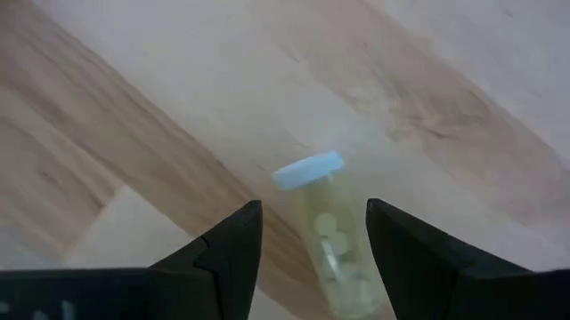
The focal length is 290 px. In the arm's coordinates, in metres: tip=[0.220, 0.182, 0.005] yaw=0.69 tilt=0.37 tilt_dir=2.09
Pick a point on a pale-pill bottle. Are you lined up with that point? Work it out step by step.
Pale-pill bottle: at (329, 233)
Where the gripper would land: (308, 206)
Error right in the picture ≈ 0.008 m
Error up in the picture ≈ -0.012 m
Picture right, in the arm's axes = (cos(yaw), sin(yaw)) = (cos(0.69), sin(0.69)) = (0.771, 0.637)
Picture up, in the arm's axes = (-sin(yaw), cos(yaw)) = (-0.637, 0.771)
Move = error right × picture right + error up × picture up = 0.008 × (0.771, 0.637) + (-0.012) × (-0.637, 0.771) = (0.014, -0.004) m
Goal = tip + move = (0.220, 0.182) + (0.014, -0.004) = (0.234, 0.178) m
Length of the move = √(0.014² + (-0.004)²) = 0.015 m
Lined up (within 0.02 m)? 0.015 < 0.02, so yes
